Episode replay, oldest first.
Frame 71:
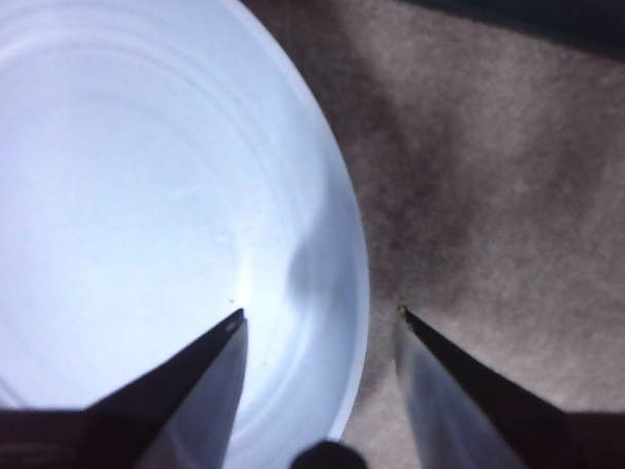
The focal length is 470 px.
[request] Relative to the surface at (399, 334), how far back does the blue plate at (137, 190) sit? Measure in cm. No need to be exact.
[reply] 3 centimeters
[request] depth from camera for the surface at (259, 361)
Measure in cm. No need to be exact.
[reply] 16 centimeters
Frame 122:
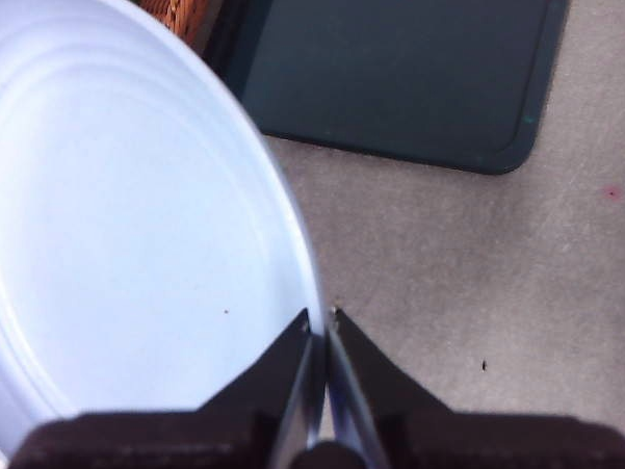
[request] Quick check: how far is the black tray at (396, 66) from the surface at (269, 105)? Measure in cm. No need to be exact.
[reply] 10 centimeters
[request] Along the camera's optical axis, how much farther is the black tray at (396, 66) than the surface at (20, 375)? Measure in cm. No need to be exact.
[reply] 15 centimeters
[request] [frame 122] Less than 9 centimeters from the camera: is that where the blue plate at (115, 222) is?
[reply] No
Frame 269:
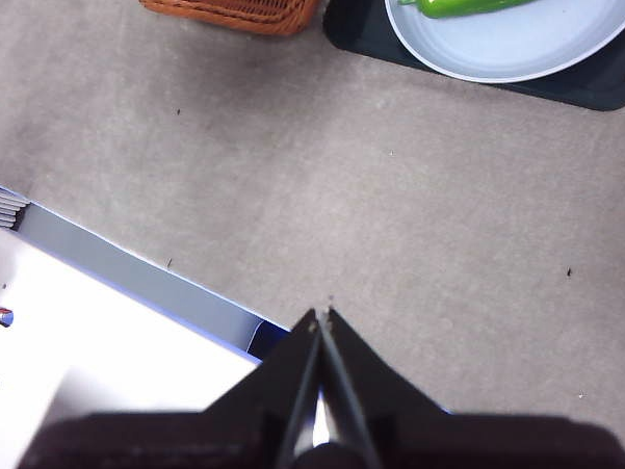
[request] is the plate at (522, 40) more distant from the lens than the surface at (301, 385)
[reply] Yes
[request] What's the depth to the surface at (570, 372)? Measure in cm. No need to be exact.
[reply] 33 centimeters
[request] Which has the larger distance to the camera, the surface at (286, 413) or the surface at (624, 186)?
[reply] The surface at (624, 186)
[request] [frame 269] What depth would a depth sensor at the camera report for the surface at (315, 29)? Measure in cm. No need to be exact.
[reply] 45 centimeters
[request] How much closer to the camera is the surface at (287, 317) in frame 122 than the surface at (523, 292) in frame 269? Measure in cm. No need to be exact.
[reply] 19 centimeters
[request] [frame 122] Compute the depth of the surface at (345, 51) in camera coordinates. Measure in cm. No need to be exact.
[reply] 37 centimeters
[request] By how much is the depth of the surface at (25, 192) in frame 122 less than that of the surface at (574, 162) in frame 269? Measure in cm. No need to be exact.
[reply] 16 centimeters
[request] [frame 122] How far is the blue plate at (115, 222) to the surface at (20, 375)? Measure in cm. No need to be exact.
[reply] 9 centimeters
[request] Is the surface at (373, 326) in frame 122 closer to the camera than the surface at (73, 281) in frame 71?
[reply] No
